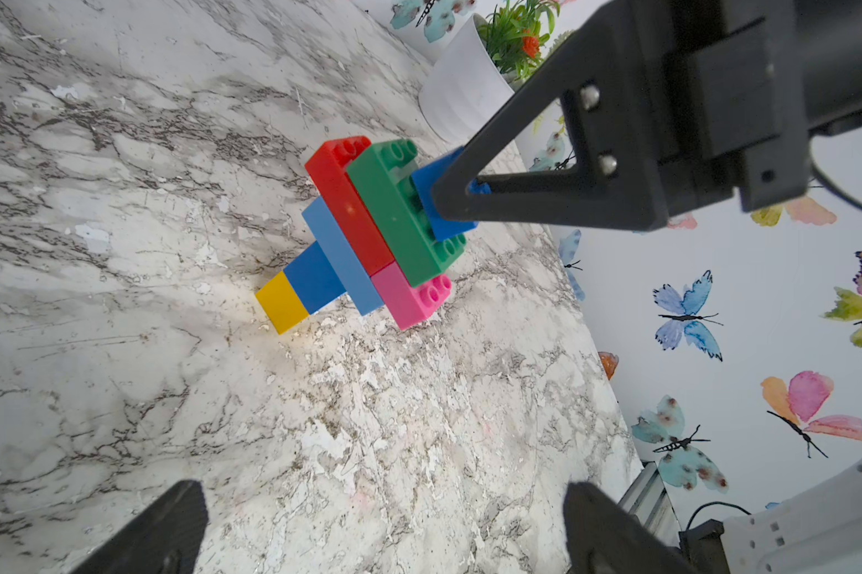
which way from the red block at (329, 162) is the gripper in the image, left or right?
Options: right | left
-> right
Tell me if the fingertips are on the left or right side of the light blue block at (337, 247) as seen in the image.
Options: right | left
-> right
